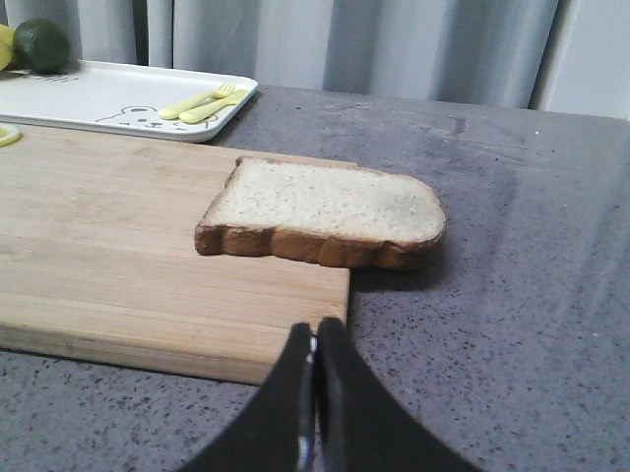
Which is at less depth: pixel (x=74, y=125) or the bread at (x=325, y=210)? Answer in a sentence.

Weighing pixel (x=74, y=125) against the bread at (x=325, y=210) for camera distance, the nearer is the bread at (x=325, y=210).

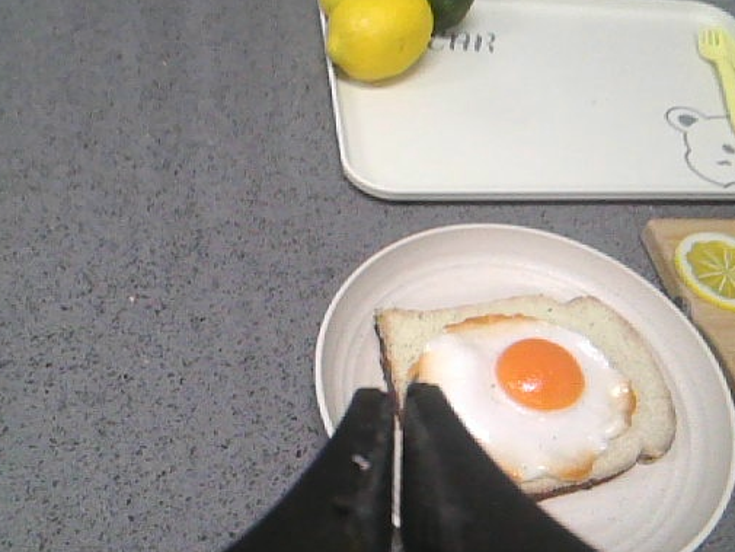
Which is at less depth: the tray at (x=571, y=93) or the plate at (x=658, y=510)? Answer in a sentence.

Weighing the tray at (x=571, y=93) against the plate at (x=658, y=510) for camera distance, the nearer is the plate.

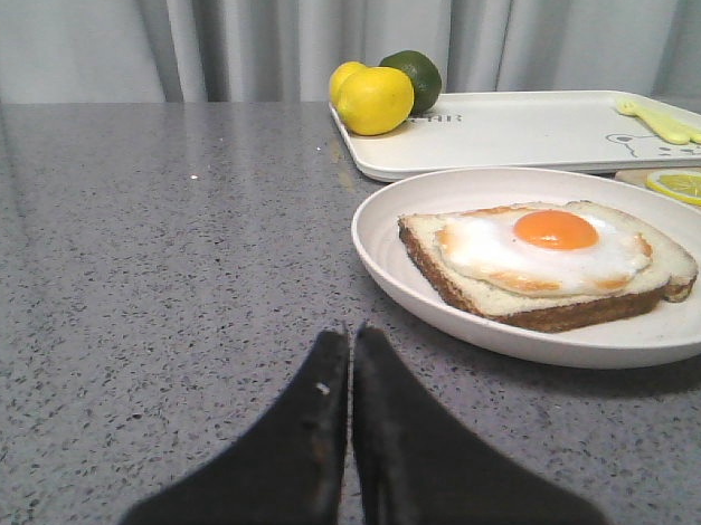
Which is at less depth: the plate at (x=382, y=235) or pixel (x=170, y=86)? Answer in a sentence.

Weighing the plate at (x=382, y=235) against pixel (x=170, y=86) for camera distance, the nearer is the plate at (x=382, y=235).

